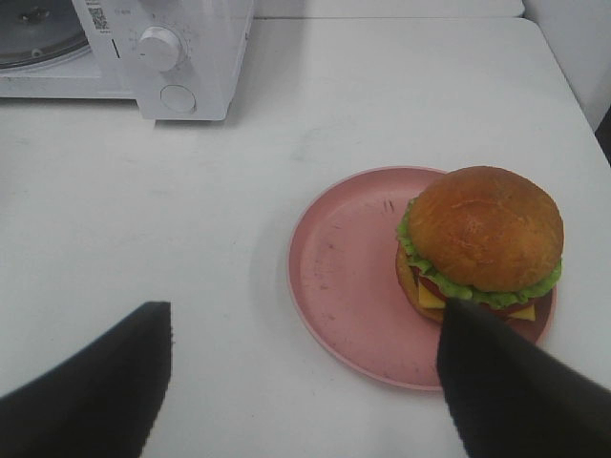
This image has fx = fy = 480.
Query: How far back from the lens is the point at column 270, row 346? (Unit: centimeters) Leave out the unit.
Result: 37.1
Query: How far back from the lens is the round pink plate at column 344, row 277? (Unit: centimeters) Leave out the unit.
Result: 40.2
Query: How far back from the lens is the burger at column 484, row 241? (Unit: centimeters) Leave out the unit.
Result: 31.0
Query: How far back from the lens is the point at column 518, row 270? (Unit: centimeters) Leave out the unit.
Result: 30.9
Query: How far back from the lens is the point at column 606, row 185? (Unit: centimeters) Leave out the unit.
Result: 46.9
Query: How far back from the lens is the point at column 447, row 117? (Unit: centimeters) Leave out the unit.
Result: 53.4
